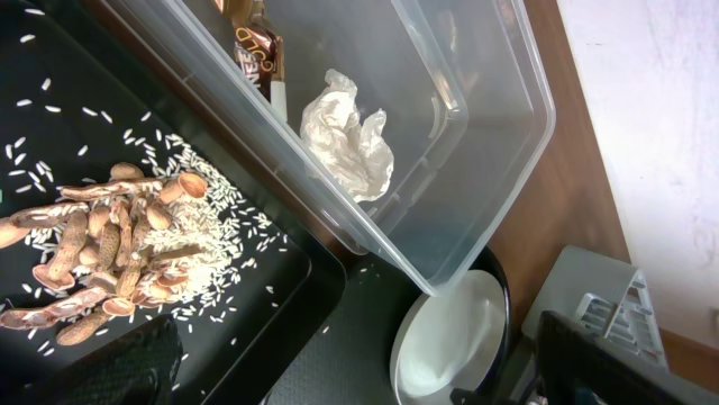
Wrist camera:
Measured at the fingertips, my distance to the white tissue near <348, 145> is 0.174 metres.
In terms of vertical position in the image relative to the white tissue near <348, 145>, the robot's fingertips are further down.
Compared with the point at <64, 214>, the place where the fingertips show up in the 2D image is lower.
